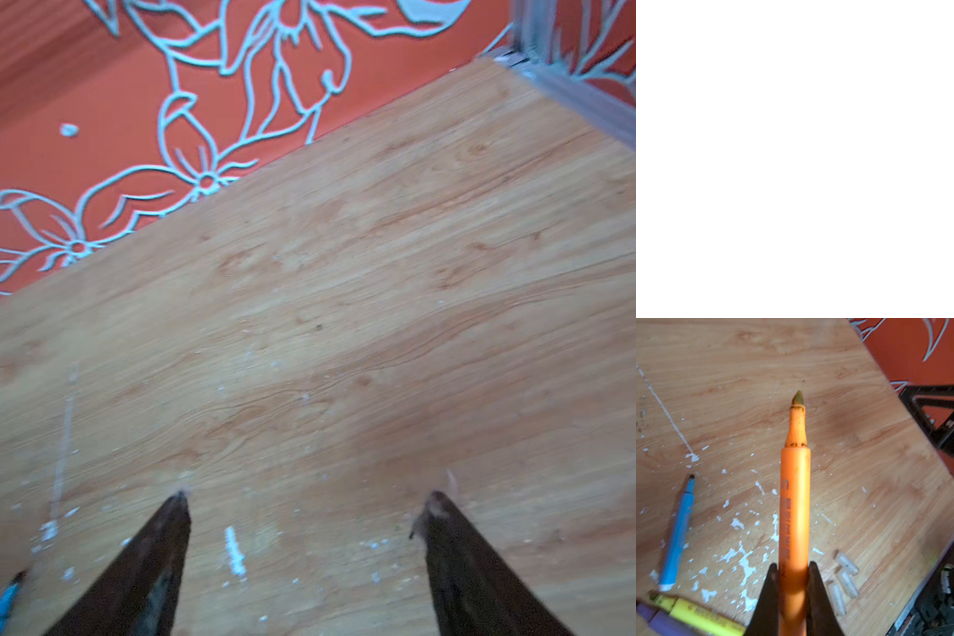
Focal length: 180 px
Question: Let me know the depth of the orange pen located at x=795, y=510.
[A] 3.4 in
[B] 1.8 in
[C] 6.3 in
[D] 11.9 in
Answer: [A] 3.4 in

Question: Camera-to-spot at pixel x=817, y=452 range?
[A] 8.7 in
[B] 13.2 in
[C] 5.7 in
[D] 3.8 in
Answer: [B] 13.2 in

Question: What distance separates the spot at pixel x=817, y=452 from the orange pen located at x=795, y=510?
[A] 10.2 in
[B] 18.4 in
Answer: [A] 10.2 in

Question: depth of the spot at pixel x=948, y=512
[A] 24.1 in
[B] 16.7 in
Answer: [B] 16.7 in

